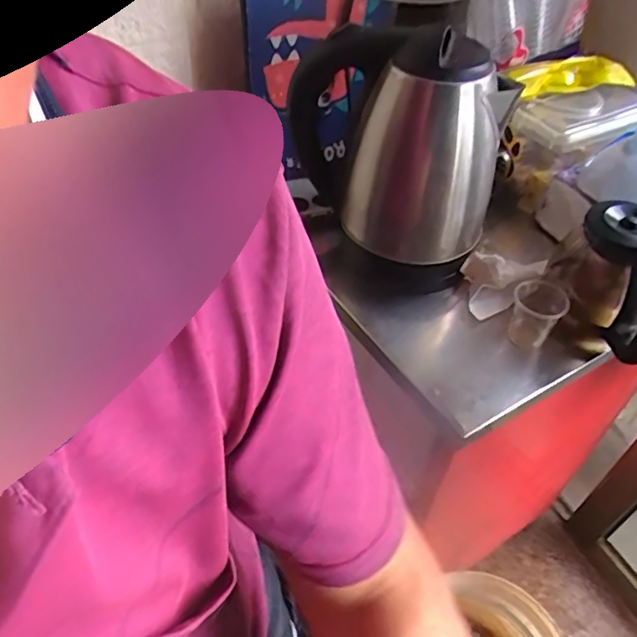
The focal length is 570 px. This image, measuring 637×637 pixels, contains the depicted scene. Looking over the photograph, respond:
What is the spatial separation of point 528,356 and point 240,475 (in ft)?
1.267

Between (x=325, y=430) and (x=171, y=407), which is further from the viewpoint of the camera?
(x=325, y=430)

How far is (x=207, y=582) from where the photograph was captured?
0.940ft

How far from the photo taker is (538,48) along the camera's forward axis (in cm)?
71.5

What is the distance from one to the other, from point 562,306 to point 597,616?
79.3 cm

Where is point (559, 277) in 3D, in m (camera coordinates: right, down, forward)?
(0.263, -0.044, 0.622)

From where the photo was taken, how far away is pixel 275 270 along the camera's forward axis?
234mm

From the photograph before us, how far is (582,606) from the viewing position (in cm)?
107.0

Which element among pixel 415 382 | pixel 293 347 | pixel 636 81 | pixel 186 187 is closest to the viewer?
pixel 186 187

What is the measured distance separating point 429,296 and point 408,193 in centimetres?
11.9

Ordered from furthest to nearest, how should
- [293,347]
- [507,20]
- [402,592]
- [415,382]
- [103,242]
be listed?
1. [507,20]
2. [415,382]
3. [402,592]
4. [293,347]
5. [103,242]

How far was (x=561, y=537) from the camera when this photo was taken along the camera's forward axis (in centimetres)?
116.9

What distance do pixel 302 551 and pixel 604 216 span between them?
440mm

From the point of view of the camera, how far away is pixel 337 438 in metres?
0.281

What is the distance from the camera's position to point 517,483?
3.312 feet

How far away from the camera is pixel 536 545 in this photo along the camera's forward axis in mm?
1161

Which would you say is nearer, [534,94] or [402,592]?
[402,592]

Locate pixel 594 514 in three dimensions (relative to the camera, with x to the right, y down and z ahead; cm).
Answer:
(51.7, 36.7, 106.6)

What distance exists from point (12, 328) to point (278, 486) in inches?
5.69

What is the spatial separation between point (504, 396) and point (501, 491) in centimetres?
58.4

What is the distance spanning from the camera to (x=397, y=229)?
23.16 inches

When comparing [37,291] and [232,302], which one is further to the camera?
[232,302]

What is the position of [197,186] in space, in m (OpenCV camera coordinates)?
(-0.026, -0.029, 0.124)
